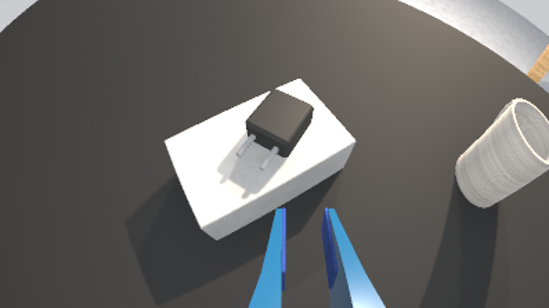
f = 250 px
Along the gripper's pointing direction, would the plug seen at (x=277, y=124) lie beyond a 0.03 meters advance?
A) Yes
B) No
A) Yes
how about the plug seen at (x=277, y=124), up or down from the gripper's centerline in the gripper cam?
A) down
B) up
B) up
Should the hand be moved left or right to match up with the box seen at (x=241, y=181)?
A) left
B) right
A) left
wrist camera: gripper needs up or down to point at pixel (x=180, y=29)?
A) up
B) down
A) up
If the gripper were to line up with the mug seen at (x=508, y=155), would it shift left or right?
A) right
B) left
A) right
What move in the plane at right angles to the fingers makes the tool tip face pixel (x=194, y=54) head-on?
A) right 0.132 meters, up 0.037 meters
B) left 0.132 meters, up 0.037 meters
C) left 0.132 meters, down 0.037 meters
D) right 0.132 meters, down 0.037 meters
B) left 0.132 meters, up 0.037 meters
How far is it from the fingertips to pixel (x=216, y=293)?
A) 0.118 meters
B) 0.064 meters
A) 0.118 meters
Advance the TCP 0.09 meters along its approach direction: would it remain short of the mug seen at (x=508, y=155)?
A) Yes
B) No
B) No
